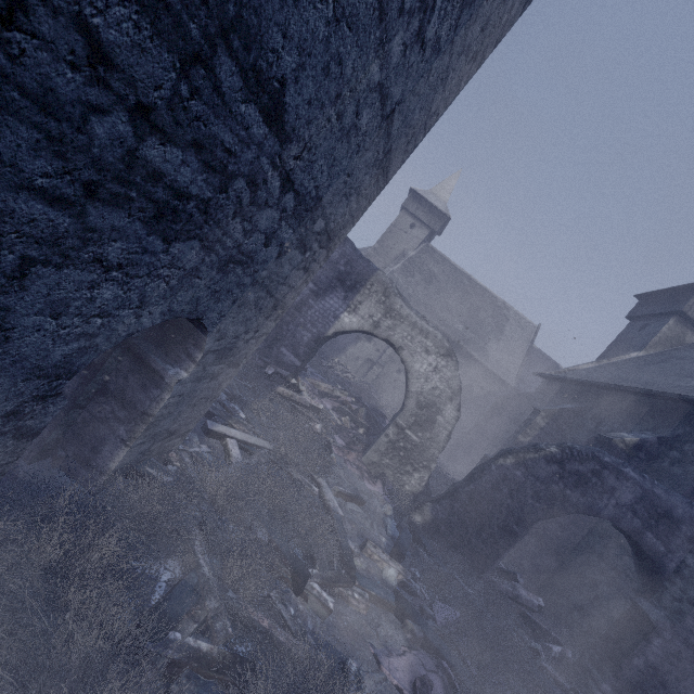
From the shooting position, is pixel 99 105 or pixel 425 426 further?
pixel 425 426

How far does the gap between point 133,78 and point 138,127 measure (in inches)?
5.9

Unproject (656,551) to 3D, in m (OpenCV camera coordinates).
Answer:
(6.19, 4.09, 6.94)

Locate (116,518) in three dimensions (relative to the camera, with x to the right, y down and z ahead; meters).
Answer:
(-1.74, 1.30, 2.62)

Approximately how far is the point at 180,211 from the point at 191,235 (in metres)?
0.19

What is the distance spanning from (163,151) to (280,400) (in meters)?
6.87

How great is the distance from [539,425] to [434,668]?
12282mm

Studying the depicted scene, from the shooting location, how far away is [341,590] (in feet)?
13.5

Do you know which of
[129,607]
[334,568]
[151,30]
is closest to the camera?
[151,30]

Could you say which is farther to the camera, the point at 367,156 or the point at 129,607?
the point at 367,156

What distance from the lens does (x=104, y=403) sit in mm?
3037

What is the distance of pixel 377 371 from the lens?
26.1 metres

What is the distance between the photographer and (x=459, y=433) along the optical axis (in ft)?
88.4

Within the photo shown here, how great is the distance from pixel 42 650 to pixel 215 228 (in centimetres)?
239

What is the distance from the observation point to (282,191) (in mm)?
2232

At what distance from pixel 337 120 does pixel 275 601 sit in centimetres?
384

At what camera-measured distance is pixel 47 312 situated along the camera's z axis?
1397mm

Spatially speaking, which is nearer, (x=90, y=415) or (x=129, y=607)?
(x=129, y=607)

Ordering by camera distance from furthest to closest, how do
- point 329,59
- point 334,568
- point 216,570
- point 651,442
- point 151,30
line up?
point 651,442, point 334,568, point 216,570, point 329,59, point 151,30

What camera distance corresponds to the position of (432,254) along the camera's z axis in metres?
31.0

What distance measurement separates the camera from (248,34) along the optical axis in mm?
1297

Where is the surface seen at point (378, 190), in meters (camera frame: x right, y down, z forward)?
(0.36, -1.75, 3.87)

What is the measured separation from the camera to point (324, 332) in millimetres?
9422
